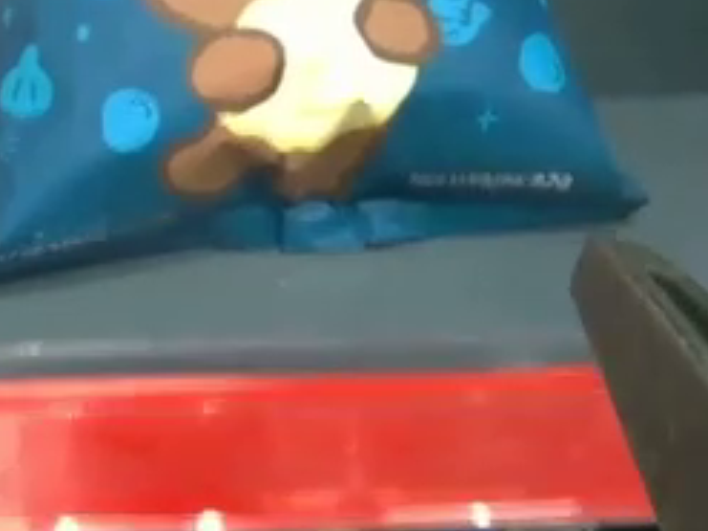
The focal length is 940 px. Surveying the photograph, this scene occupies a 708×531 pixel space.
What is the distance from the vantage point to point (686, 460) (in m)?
0.107

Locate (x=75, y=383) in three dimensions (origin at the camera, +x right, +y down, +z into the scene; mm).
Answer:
(-73, 31, 240)

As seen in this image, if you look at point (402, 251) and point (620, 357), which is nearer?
point (620, 357)

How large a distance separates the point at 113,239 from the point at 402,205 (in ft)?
0.280

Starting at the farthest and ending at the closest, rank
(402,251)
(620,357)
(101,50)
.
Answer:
(402,251), (101,50), (620,357)

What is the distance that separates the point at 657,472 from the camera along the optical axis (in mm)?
113

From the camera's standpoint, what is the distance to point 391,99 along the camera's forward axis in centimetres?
25.3

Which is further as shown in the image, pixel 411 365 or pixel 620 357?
pixel 411 365

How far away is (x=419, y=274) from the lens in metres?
0.279

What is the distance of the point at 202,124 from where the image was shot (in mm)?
240

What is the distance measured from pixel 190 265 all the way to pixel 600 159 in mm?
120

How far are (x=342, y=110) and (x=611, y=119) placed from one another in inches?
5.87

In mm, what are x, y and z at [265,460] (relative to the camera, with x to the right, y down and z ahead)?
(-24, 52, 251)

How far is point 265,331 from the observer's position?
253mm

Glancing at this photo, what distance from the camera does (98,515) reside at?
0.815ft

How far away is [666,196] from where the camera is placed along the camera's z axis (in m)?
0.328

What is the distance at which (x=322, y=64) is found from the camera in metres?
0.243

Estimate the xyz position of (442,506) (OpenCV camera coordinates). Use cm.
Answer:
(2.3, 6.6, 26.7)

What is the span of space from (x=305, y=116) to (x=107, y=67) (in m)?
0.052

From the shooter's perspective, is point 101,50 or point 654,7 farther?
point 654,7

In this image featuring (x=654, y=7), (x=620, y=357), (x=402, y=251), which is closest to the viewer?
(x=620, y=357)

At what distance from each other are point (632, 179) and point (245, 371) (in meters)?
0.132

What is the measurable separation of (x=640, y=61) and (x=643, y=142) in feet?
0.218
